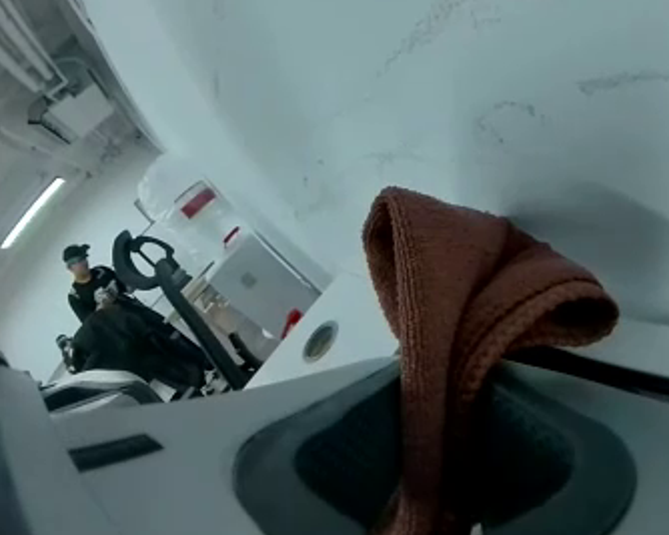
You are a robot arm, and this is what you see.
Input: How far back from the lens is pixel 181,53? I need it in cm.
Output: 29.0
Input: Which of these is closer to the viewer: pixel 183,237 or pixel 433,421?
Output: pixel 433,421
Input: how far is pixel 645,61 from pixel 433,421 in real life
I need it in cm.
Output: 11.2
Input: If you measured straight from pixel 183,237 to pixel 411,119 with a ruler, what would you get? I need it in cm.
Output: 141.6
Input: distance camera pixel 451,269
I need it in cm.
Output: 8.9
